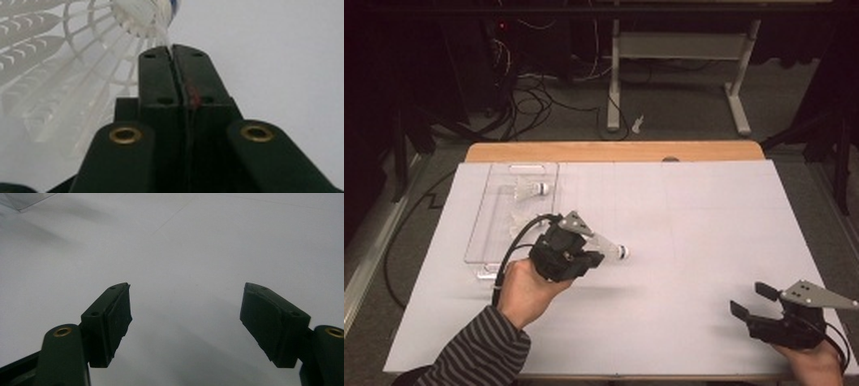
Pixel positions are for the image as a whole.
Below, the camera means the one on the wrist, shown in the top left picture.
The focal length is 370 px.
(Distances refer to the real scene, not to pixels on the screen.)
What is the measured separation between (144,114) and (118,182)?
0.082ft

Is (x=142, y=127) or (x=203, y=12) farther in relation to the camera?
(x=203, y=12)

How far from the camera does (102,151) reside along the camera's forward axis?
0.241ft

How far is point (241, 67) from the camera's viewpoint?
0.788 ft

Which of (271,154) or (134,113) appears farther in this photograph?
(134,113)

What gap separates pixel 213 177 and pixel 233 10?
185 millimetres

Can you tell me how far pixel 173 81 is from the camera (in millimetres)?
102

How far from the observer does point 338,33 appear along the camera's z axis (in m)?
0.261

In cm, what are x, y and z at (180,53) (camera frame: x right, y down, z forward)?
(0.3, -1.4, 12.6)

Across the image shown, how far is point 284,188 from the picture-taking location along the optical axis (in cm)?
6.4

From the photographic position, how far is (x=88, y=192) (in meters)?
0.062

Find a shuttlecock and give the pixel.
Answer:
(71, 45)

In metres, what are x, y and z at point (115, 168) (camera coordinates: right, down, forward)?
(-0.011, 0.013, 0.069)

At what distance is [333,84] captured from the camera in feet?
0.810

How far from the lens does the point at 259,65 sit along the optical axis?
243mm

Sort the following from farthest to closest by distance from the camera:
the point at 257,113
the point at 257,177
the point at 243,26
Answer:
1. the point at 243,26
2. the point at 257,113
3. the point at 257,177
